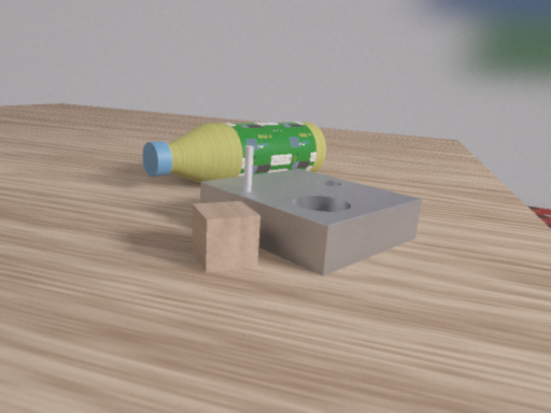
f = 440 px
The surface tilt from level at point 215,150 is 71 degrees.
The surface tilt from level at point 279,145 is 69 degrees.
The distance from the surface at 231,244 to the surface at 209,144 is 171 millimeters.
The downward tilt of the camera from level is 16 degrees.
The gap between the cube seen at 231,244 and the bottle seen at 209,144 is 127 millimeters.
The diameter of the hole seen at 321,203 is 37 millimeters.
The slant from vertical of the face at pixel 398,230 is 0 degrees.
